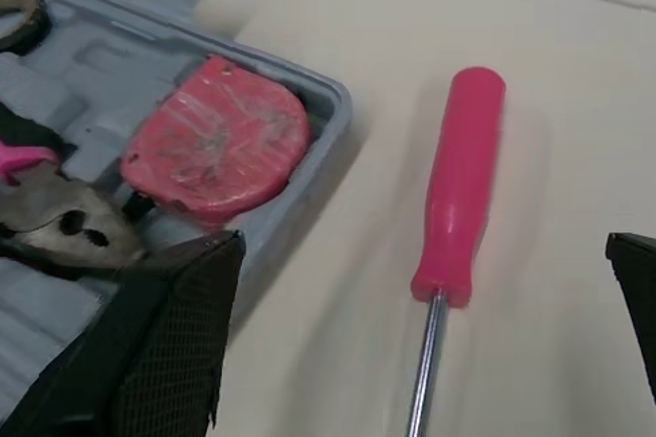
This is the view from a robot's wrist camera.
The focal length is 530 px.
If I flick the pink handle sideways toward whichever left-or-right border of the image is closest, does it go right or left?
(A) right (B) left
(A) right
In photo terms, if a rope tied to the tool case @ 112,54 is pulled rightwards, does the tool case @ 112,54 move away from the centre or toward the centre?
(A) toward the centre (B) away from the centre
(A) toward the centre
